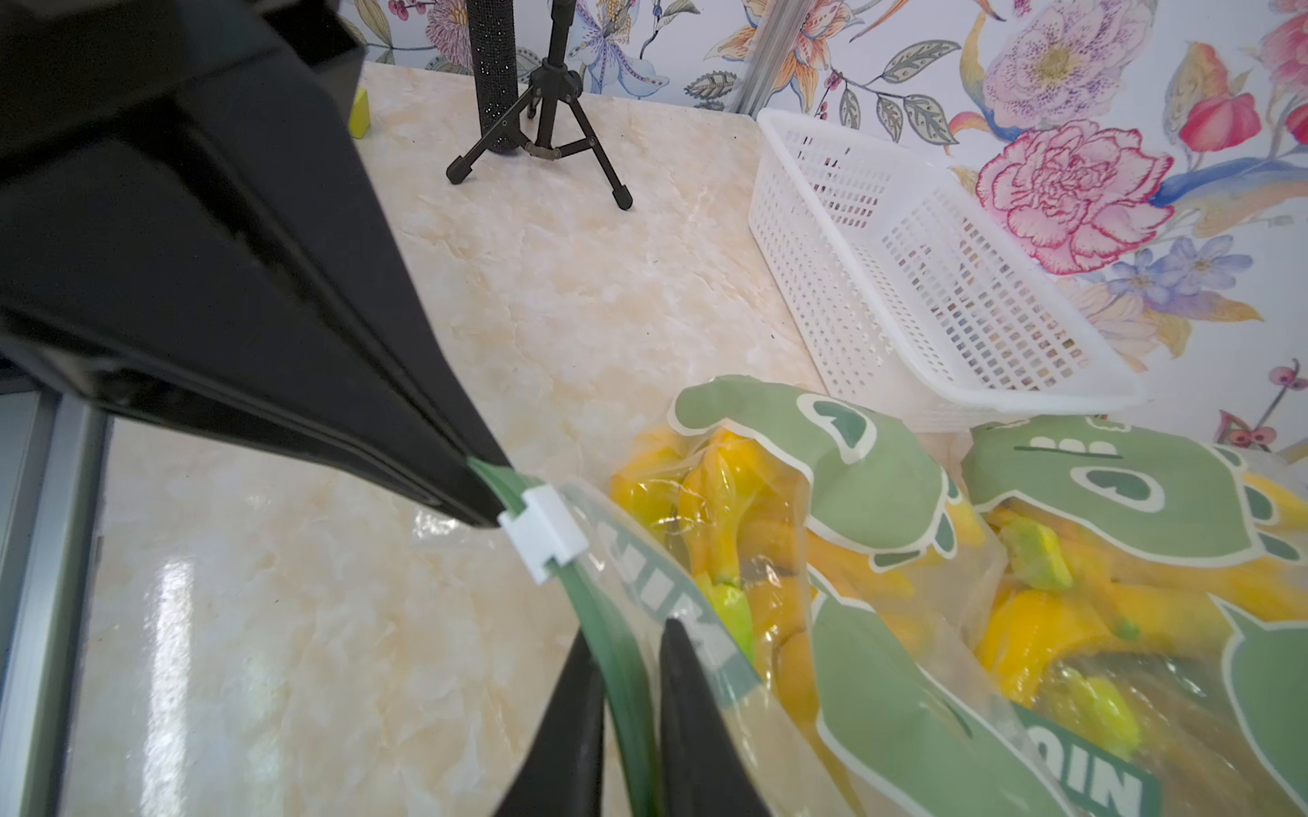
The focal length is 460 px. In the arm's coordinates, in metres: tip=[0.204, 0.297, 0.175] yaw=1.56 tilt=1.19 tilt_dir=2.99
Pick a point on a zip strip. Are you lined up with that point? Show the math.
Zip strip: at (593, 602)
Spot straight below the gripper: (641, 651)
Offset right in the picture ≈ -0.015 m
Offset up in the picture ≈ 0.003 m
Picture right, in the arm's axes = (cos(yaw), sin(yaw)) = (cos(1.56), sin(1.56)) = (0.011, 1.000)
Picture up, in the arm's axes = (-sin(yaw), cos(yaw)) = (-1.000, 0.011)
Move = offset right · picture right + offset up · picture up = -0.015 · (0.011, 1.000) + 0.003 · (-1.000, 0.011) = (-0.003, -0.015) m
New position = tip + move = (0.204, 0.297) + (-0.003, -0.015) = (0.201, 0.282) m
Distance to move = √((-0.003)² + (-0.015)²) = 0.015 m
Lined up (within 0.02 m)? 0.015 < 0.02, so yes
